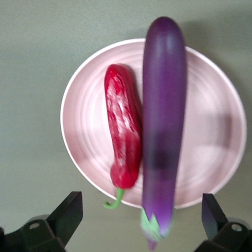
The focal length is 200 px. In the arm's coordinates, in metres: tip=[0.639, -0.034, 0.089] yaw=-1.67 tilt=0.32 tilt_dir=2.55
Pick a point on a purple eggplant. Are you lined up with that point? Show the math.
Purple eggplant: pixel (164, 131)
Spot straight below the gripper: (151, 176)
Gap right in the image ≈ 0.014 m
Gap up in the image ≈ 0.050 m
Image right, in the arm's axes = (cos(yaw), sin(yaw)) = (cos(-1.67), sin(-1.67)) = (-0.099, -0.995)
Image up, in the arm's axes = (-sin(yaw), cos(yaw)) = (0.995, -0.099)
Move = gap right × image right + gap up × image up = 0.014 × (-0.099, -0.995) + 0.050 × (0.995, -0.099) = (0.048, -0.019) m
New position = tip + move = (0.639, -0.034) + (0.048, -0.019) = (0.687, -0.053) m
Distance to move = √(0.048² + (-0.019)²) = 0.052 m
Lined up (within 0.02 m)? 0.052 ≥ 0.02, so no
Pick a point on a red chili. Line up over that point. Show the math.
Red chili: pixel (124, 126)
Spot straight below the gripper: (151, 176)
Gap right in the image ≈ -0.029 m
Gap up in the image ≈ 0.046 m
Image right, in the arm's axes = (cos(yaw), sin(yaw)) = (cos(-1.67), sin(-1.67)) = (-0.099, -0.995)
Image up, in the arm's axes = (-sin(yaw), cos(yaw)) = (0.995, -0.099)
Move = gap right × image right + gap up × image up = -0.029 × (-0.099, -0.995) + 0.046 × (0.995, -0.099) = (0.049, 0.024) m
New position = tip + move = (0.639, -0.034) + (0.049, 0.024) = (0.688, -0.010) m
Distance to move = √(0.049² + 0.024²) = 0.055 m
Lined up before moving (within 0.02 m)? 0.055 ≥ 0.02, so no
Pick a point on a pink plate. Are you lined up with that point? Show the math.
Pink plate: pixel (211, 131)
Spot straight below the gripper: (151, 176)
Gap right in the image ≈ 0.060 m
Gap up in the image ≈ 0.031 m
Image right, in the arm's axes = (cos(yaw), sin(yaw)) = (cos(-1.67), sin(-1.67)) = (-0.099, -0.995)
Image up, in the arm's axes = (-sin(yaw), cos(yaw)) = (0.995, -0.099)
Move = gap right × image right + gap up × image up = 0.060 × (-0.099, -0.995) + 0.031 × (0.995, -0.099) = (0.025, -0.063) m
New position = tip + move = (0.639, -0.034) + (0.025, -0.063) = (0.664, -0.097) m
Distance to move = √(0.025² + (-0.063)²) = 0.068 m
Lined up (within 0.02 m)? 0.068 ≥ 0.02, so no
